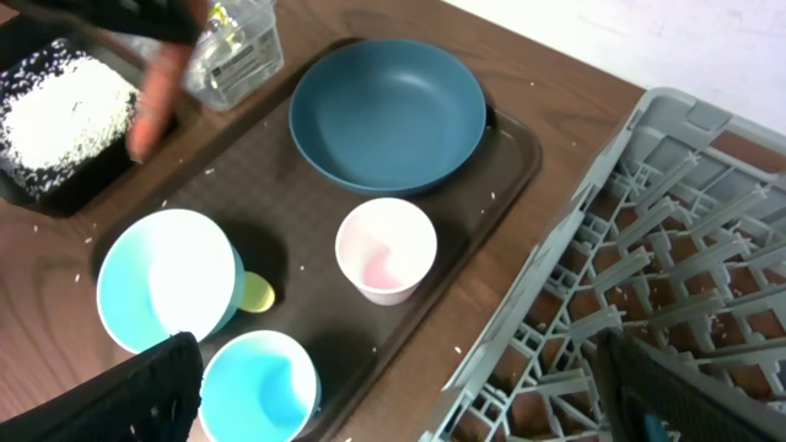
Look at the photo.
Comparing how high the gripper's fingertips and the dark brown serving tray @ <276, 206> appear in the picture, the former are lower.
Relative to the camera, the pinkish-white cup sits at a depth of 0.361 m.
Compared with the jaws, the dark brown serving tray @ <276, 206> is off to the left.
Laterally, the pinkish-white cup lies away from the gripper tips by 0.004 m to the left.
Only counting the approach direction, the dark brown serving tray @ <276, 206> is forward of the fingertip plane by 0.308 m.
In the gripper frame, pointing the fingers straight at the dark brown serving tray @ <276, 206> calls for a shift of 0.118 m to the left and 0.089 m down.
